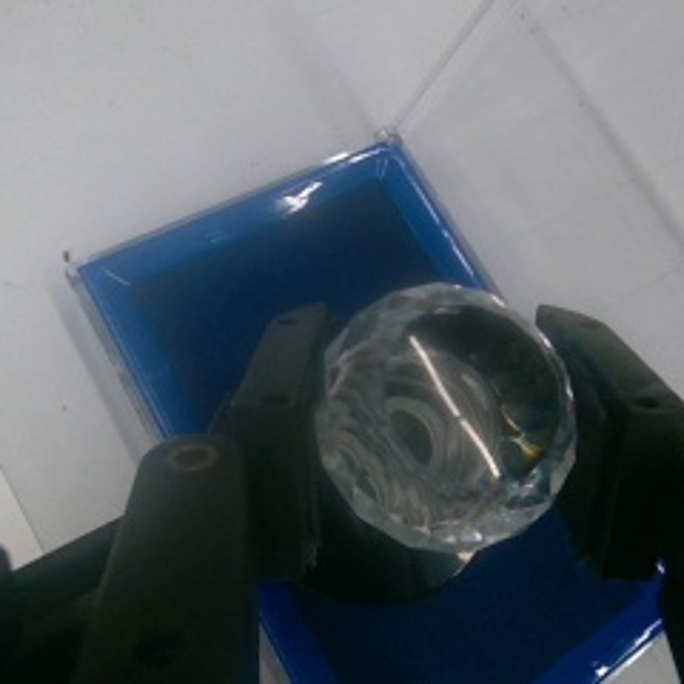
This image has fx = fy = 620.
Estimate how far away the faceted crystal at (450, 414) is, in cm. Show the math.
True size ~ 3.5 cm
Endpoints: (341, 491), (549, 346)
Apparent size = sqrt((549 - 341)**2 + (491 - 346)**2) = 254 px
Depth = focal length * true size / apparent size = 620 * 3.5 / 254 = 8.5 cm
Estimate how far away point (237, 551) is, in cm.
5.8
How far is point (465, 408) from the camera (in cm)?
8.6
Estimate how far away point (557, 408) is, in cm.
8.6
